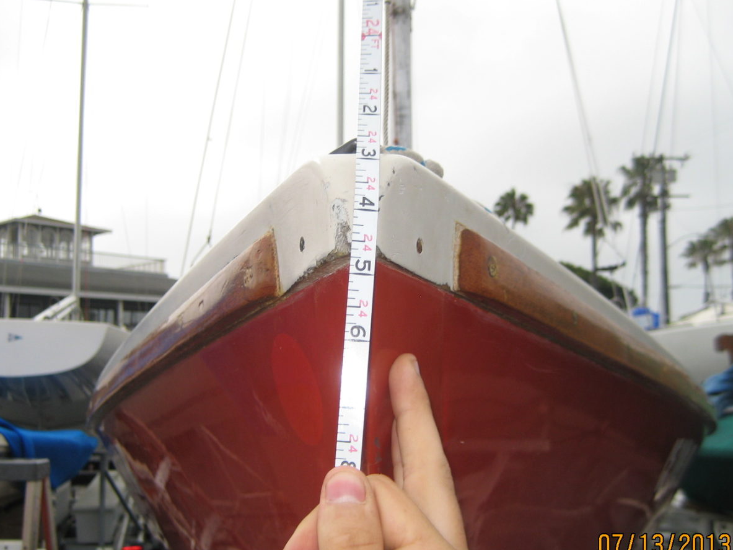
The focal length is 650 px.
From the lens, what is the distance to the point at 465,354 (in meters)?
1.57

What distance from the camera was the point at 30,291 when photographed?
1700cm

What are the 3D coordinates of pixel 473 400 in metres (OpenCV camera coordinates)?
(0.26, 0.31, 1.60)

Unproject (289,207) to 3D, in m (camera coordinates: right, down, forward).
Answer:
(-0.19, -0.16, 1.55)

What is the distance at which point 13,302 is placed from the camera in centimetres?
1756

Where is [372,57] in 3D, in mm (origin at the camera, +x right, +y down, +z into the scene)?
(12, -430, 1284)

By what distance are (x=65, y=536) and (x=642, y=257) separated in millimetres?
22587

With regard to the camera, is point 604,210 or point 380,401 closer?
point 380,401

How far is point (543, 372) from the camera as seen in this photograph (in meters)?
1.80

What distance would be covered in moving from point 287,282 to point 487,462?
0.72 metres

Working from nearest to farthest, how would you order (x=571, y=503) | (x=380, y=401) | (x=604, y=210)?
1. (x=380, y=401)
2. (x=571, y=503)
3. (x=604, y=210)

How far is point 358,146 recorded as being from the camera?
1.26m

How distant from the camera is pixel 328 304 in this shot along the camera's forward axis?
141 cm

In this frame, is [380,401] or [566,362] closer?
[380,401]

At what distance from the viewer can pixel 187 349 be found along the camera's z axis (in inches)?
73.5

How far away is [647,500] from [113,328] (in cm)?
401

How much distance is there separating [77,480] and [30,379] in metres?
1.48

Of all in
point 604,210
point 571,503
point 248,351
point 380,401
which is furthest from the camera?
point 604,210

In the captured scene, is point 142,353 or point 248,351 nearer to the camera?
point 248,351

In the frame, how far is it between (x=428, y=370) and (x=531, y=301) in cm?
40

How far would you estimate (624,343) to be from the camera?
2.11m

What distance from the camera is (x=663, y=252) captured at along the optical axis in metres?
19.8

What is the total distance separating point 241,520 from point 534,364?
96cm
